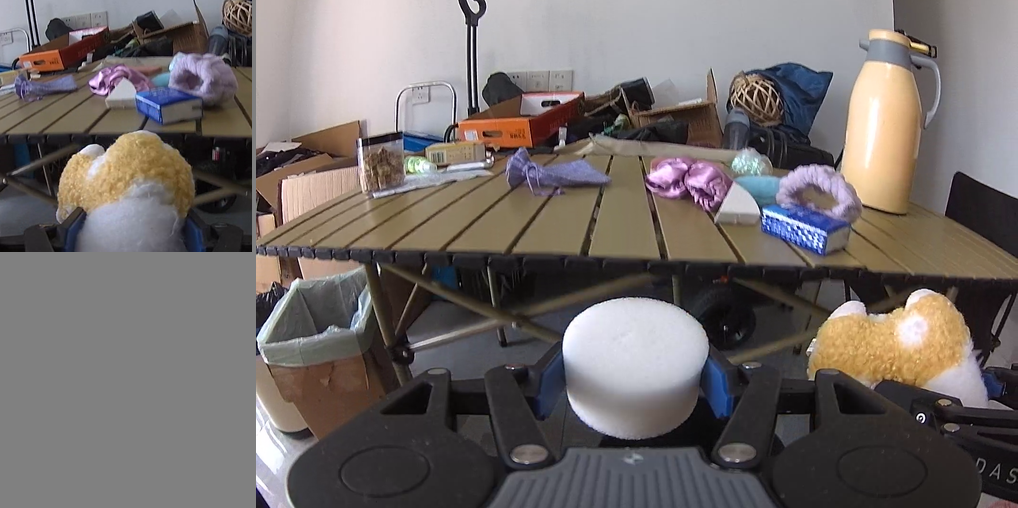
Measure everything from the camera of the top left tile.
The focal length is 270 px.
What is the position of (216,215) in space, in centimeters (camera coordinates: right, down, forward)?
(31.1, 30.2, 84.7)

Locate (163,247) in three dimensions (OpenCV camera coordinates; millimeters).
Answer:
(15, 48, 99)

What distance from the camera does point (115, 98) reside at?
0.355 metres

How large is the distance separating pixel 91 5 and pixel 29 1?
0.329 metres

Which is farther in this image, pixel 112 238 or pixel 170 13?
pixel 170 13

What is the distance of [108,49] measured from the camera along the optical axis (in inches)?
36.98

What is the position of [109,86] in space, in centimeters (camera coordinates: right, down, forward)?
(-2.5, -6.1, 41.0)

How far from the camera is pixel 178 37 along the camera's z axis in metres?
0.904

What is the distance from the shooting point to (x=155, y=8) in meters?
1.248

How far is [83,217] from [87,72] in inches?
29.77

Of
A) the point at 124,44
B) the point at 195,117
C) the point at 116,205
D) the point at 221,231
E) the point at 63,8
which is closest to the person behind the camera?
the point at 221,231

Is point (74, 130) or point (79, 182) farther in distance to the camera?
point (74, 130)

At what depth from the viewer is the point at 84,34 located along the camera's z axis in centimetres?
117.4

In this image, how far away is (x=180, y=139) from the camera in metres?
0.254

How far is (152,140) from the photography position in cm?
13.0

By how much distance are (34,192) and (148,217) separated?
374 mm

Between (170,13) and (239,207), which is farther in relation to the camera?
(170,13)

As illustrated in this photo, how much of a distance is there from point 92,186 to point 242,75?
21.55 inches

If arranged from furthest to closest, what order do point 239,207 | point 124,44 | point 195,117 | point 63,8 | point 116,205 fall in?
1. point 63,8
2. point 124,44
3. point 239,207
4. point 195,117
5. point 116,205

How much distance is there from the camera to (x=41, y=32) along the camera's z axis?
1.404 m

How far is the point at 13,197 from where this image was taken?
42.79 inches
